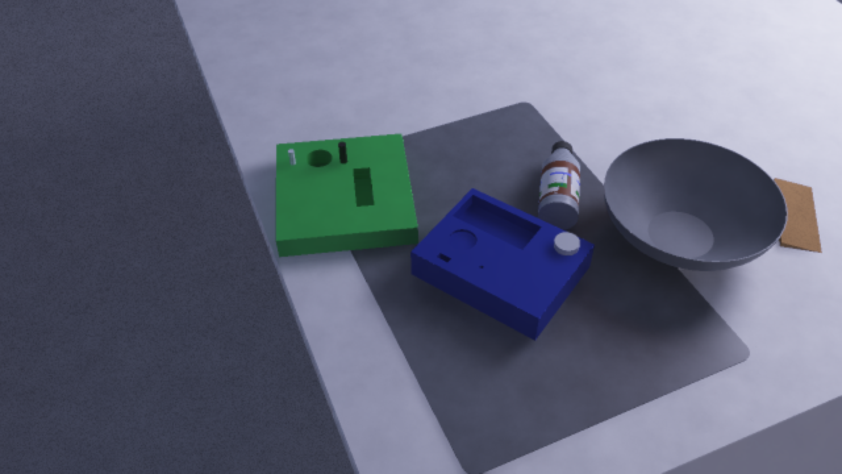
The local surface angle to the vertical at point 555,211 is 0 deg.
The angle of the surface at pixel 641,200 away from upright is 57 deg.
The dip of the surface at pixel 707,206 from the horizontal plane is 31 deg.
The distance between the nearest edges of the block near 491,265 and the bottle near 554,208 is 2.1 centimetres.
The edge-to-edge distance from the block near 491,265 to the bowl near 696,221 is 3.6 centimetres.
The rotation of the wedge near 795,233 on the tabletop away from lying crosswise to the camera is 77 deg.
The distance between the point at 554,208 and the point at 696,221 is 20.4 centimetres.
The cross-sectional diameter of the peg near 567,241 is 3.1 centimetres.
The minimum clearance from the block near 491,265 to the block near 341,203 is 2.4 centimetres.
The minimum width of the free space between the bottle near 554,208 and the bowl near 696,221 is 3.7 centimetres.
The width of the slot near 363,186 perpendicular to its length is 2.4 centimetres.
